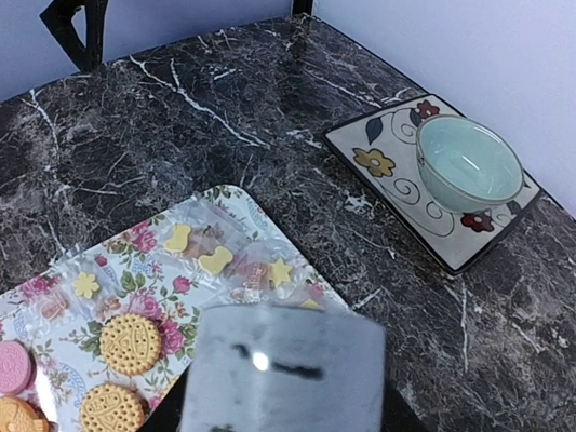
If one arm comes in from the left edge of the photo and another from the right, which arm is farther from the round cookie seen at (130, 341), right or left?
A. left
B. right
B

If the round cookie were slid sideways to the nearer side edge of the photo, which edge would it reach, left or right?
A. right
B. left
B

